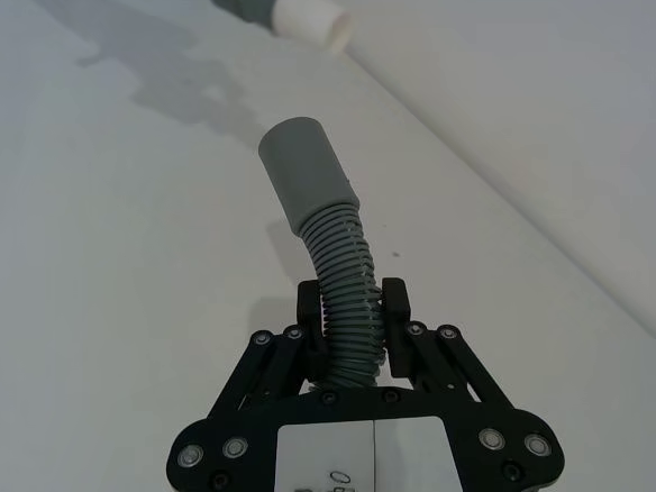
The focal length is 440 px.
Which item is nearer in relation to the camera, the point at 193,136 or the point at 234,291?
the point at 234,291

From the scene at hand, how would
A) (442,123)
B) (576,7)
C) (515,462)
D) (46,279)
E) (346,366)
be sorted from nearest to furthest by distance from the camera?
(515,462) < (346,366) < (46,279) < (576,7) < (442,123)

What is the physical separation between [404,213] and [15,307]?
239mm

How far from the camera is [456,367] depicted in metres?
0.139

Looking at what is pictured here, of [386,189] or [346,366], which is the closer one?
[346,366]

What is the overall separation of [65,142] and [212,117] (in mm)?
102

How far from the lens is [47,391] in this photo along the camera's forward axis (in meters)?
0.197

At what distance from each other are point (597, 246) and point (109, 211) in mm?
353

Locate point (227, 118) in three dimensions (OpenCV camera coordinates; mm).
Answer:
(-78, -99, 344)

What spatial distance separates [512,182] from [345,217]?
10.55 inches

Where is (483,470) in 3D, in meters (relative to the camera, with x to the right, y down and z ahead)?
(0.035, 0.050, 0.098)

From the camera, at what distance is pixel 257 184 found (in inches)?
12.05

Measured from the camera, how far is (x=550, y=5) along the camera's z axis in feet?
0.997

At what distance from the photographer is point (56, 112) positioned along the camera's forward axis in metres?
0.302

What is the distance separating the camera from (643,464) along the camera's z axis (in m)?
0.237

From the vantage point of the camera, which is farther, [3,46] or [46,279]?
[3,46]

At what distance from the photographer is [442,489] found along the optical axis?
94mm

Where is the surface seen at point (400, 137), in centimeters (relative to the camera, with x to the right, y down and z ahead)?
(6.3, -9.4, 38.3)

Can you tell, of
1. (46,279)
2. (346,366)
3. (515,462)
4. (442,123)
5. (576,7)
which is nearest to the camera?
(515,462)

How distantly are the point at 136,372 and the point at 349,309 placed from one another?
11.7 cm

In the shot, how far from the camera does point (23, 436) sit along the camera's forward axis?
185mm

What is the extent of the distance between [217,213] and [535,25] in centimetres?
26.4

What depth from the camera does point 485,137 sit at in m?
0.385
